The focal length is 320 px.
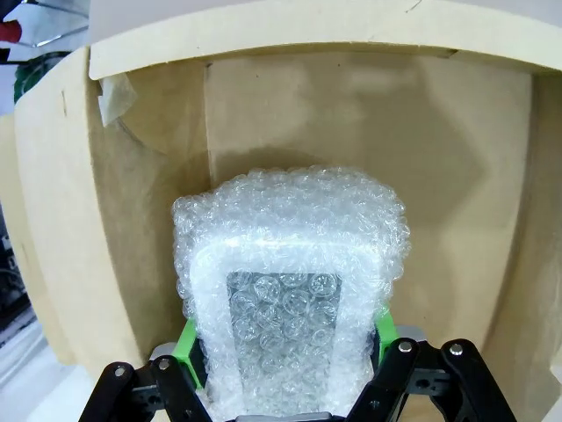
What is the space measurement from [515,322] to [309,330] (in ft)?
0.429

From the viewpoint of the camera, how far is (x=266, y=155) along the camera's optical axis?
6.52 inches

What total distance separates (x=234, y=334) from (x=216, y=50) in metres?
0.094

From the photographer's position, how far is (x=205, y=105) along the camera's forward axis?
0.161 m

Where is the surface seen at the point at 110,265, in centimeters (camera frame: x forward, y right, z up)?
(10.7, -6.5, -1.9)

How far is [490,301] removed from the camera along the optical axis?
0.166 m

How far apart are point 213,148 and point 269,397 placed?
12.9cm

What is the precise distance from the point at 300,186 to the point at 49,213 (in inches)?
4.74

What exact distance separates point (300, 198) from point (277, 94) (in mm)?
70

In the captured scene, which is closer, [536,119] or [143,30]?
[143,30]

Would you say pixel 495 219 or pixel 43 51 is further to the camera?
pixel 43 51

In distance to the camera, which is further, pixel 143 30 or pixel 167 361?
pixel 167 361

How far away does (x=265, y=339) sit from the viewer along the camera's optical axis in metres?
0.112

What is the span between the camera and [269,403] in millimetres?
126

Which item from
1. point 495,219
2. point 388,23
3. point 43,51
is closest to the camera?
point 388,23

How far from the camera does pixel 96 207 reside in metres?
0.099

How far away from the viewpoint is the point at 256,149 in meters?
0.166

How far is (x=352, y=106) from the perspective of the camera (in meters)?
0.149

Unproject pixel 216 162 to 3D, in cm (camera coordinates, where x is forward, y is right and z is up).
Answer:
(17.2, -3.7, 3.0)

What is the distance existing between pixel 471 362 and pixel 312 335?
2.27 inches

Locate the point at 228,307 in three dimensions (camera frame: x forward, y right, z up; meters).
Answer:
(0.108, -0.019, -0.032)

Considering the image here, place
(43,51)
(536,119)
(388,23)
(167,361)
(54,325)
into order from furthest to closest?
(43,51) > (54,325) > (536,119) > (167,361) > (388,23)

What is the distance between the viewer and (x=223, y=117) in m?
0.162
